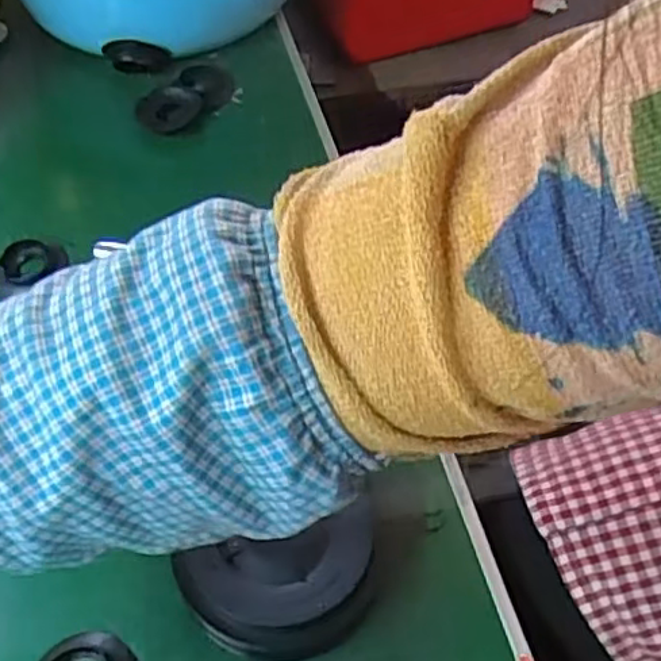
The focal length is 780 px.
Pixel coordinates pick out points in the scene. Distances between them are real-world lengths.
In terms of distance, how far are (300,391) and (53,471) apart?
0.287 feet

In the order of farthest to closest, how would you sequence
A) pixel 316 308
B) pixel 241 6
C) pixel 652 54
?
1. pixel 241 6
2. pixel 316 308
3. pixel 652 54

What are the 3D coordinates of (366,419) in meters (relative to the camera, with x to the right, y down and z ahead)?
(0.011, 0.028, 0.249)

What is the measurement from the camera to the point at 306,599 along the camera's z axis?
16.49 inches

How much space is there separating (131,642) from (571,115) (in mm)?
384

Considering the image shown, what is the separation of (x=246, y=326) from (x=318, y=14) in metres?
0.719

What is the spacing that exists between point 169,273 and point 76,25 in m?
0.570

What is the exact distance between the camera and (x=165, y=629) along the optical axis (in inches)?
17.97

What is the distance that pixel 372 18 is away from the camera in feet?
2.962

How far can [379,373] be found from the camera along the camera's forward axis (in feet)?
0.782

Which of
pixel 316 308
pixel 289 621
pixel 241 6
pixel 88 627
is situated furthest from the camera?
pixel 241 6

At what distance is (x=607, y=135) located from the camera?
202 millimetres

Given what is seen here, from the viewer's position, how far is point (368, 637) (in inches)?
17.60

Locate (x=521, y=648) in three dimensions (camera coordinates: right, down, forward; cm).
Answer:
(10.7, 18.0, 45.1)

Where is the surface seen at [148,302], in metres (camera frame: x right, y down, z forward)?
(-0.060, -0.009, 0.253)

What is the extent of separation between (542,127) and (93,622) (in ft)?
1.268

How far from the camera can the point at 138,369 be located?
0.812 ft

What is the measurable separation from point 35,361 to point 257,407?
0.076m

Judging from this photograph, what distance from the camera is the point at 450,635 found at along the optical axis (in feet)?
1.458

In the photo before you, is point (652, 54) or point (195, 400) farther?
point (195, 400)

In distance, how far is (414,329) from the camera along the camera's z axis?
230 millimetres

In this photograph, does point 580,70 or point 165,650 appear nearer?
point 580,70

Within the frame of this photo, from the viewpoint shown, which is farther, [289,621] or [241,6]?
[241,6]
